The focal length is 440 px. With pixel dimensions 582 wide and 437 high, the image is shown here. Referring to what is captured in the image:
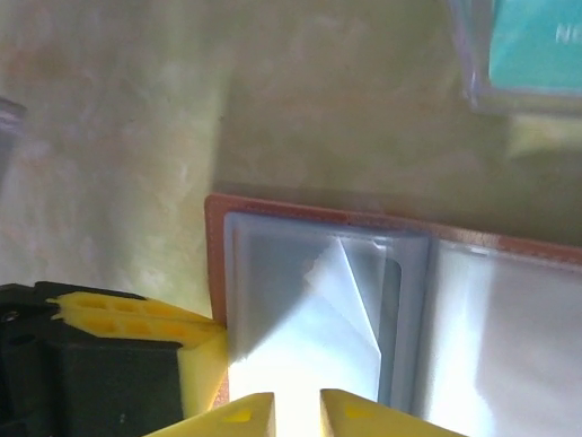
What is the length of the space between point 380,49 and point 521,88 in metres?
0.039

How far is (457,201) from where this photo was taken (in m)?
0.120

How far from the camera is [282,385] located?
14.9 centimetres

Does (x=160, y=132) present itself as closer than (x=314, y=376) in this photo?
No

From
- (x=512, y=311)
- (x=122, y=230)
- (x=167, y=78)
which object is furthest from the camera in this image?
(x=122, y=230)

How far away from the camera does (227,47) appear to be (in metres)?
0.154

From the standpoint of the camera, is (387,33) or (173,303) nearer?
(387,33)

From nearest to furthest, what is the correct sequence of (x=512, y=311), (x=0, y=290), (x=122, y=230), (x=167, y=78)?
1. (x=512, y=311)
2. (x=0, y=290)
3. (x=167, y=78)
4. (x=122, y=230)

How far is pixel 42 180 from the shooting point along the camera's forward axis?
23.4cm

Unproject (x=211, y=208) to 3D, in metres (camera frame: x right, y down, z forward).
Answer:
(-0.031, -0.004, 0.170)

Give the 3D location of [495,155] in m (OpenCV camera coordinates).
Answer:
(0.052, -0.016, 0.113)

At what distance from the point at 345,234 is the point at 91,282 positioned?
15.7 cm

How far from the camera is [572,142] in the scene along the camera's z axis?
103 millimetres

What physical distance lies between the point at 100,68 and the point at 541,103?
0.171 metres

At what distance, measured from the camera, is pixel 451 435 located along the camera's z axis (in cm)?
6.8

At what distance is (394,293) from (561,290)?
1.58 inches

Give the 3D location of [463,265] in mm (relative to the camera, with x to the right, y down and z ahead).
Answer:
(46, 13, 117)

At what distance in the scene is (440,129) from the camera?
119mm

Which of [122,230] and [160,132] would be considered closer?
[160,132]

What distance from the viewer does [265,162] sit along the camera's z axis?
15.3 centimetres

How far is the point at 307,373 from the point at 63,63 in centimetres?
17.8

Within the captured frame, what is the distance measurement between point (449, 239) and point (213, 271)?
0.298 ft

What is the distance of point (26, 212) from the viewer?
25.0 centimetres
